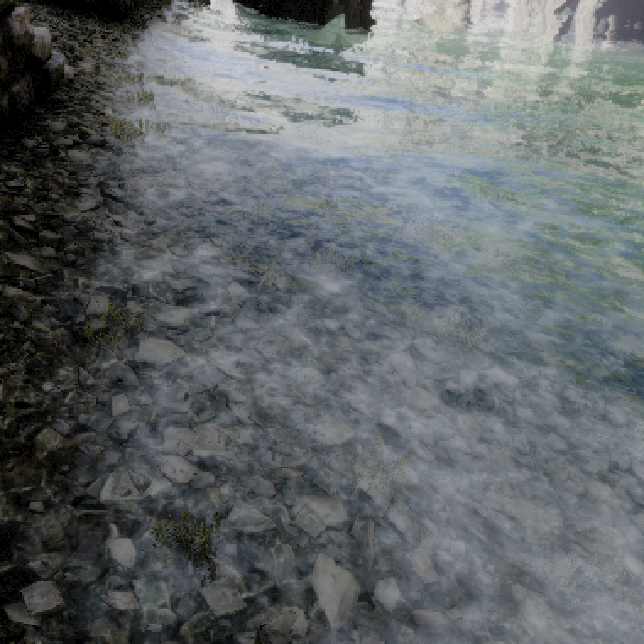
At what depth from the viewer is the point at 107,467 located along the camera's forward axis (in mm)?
2296

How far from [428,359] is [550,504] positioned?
1287mm

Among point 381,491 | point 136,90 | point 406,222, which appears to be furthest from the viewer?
point 136,90

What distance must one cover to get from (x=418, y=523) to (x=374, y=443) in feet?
1.54

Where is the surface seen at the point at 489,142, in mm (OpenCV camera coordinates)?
(2968, -3200, 11052)

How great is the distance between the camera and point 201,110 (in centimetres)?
857

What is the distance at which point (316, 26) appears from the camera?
22.6 meters

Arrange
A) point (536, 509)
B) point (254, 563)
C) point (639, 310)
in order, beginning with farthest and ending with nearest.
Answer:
point (639, 310) > point (536, 509) > point (254, 563)

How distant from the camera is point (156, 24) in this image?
46.1ft

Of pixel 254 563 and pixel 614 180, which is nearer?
pixel 254 563

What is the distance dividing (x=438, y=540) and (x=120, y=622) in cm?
156

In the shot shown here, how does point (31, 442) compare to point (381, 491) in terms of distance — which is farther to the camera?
point (381, 491)

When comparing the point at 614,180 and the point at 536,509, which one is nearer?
the point at 536,509

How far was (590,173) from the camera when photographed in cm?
1031

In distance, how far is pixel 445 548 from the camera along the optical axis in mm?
2577

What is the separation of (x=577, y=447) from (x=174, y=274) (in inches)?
117

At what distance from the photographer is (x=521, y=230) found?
7.31 m

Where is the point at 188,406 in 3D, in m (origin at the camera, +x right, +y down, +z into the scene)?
(-0.72, 0.45, 2.77)

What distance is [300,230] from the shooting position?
537cm

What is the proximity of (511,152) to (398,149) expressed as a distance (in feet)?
7.35

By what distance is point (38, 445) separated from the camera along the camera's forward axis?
2.26m

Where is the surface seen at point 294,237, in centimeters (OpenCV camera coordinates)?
(-29, -76, 524)

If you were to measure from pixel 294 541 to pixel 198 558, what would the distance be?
50 cm
